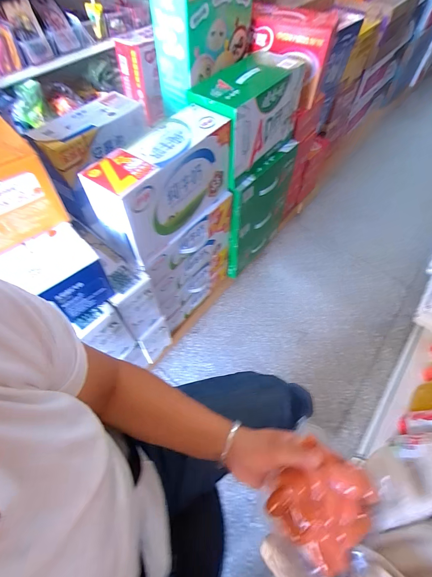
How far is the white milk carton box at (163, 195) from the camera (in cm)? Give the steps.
Opposite edges: (90, 204), (229, 119)
Real span: about 38.4 cm
Apparent span = sqrt((229 - 90)^2 + (204 - 119)^2) = 163 px
Focal length: about 280 px
Depth = focal length * real span / apparent span = 280 * 38.4 / 163 = 66.0 cm
